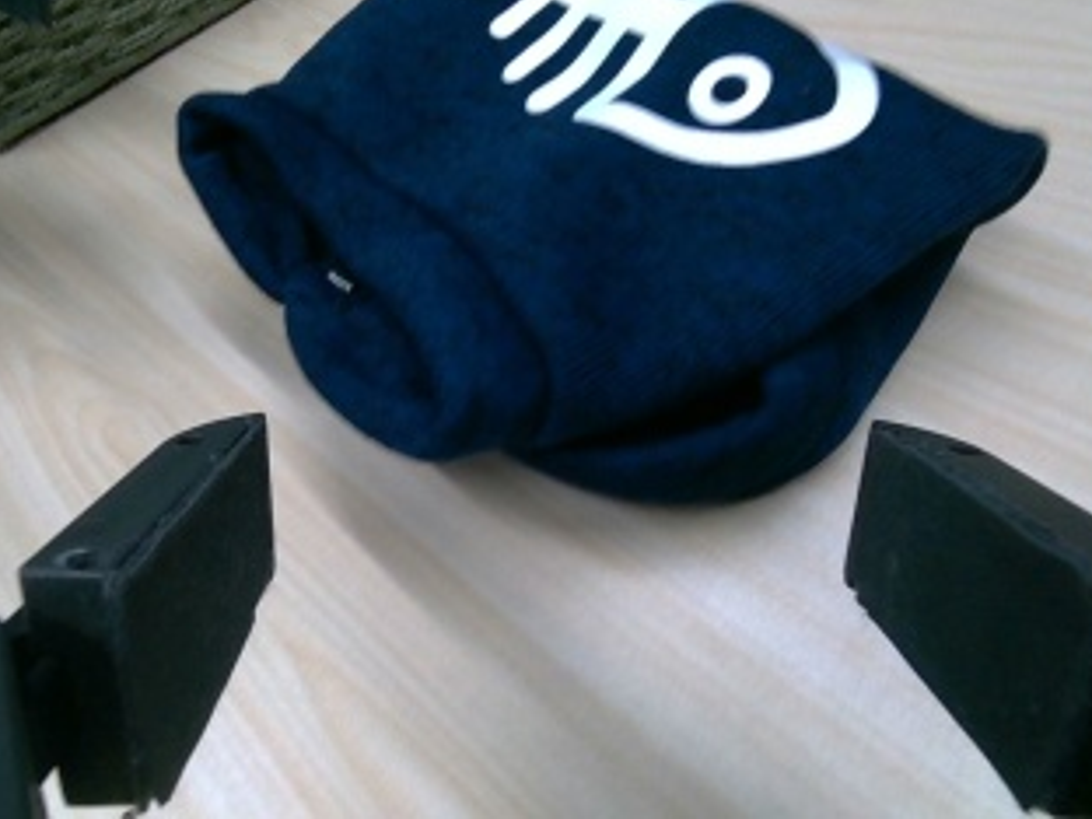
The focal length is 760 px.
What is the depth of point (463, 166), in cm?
21.7
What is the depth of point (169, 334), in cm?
25.5
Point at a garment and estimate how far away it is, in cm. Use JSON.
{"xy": [596, 211], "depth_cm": 18.0}
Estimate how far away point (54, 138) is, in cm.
34.8
